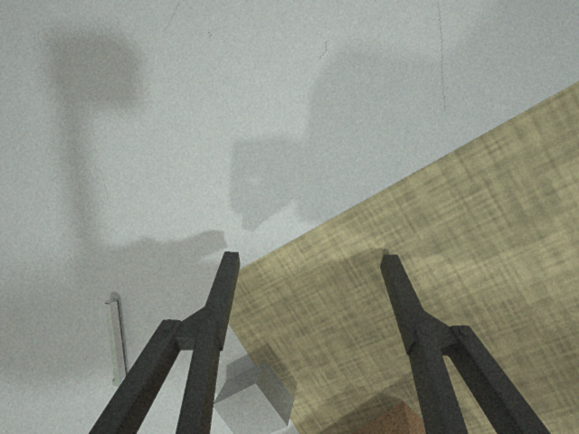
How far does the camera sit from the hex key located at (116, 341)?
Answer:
Looks like 20 centimeters.
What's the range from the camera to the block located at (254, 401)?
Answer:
It's roughly 17 centimeters from the lens.
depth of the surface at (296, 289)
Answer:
Its depth is about 17 centimeters.
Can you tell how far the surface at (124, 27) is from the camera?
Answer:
16 centimeters from the camera.
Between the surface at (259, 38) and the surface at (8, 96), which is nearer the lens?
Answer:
The surface at (259, 38) is nearer the lens.
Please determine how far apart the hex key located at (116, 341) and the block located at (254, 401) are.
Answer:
It's about 10 centimeters.
